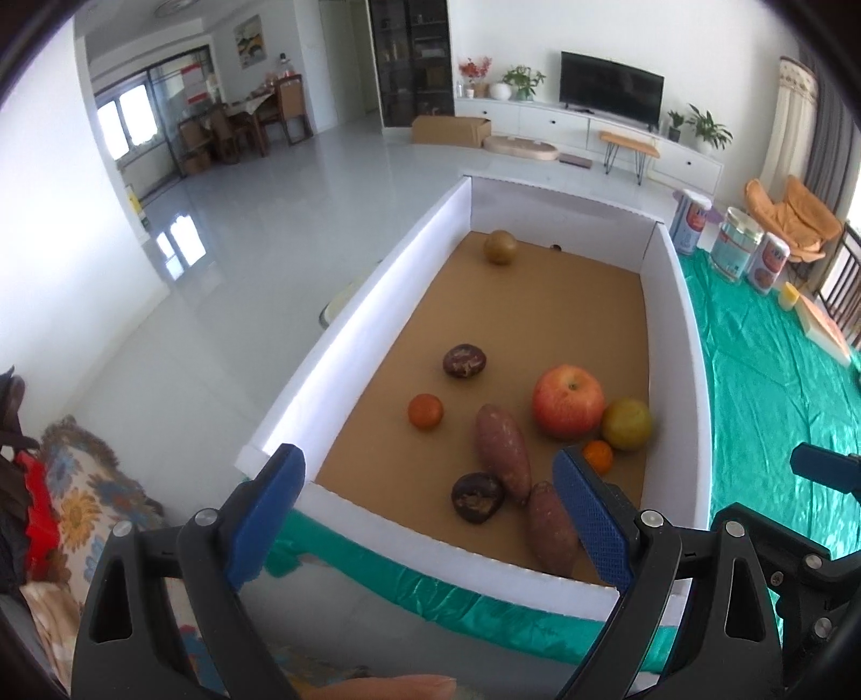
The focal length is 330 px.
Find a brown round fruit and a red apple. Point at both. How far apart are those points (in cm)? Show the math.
Brown round fruit: at (499, 247), depth ≈ 42.0 cm
Red apple: at (568, 401), depth ≈ 26.2 cm
Offset across the image ≈ 18.6 cm
Depth offset = 42.0 - 26.2 = 15.8 cm
Straight-line distance = √(offset across the image² + depth offset²) = √(18.6² + 15.8²) = 24.4 cm
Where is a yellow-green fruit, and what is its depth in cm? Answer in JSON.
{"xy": [626, 423], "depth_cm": 24.9}
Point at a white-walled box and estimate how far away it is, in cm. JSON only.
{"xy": [345, 345], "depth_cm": 27.6}
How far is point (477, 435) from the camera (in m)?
0.28
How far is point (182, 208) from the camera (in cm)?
239.0
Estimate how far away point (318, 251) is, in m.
1.53
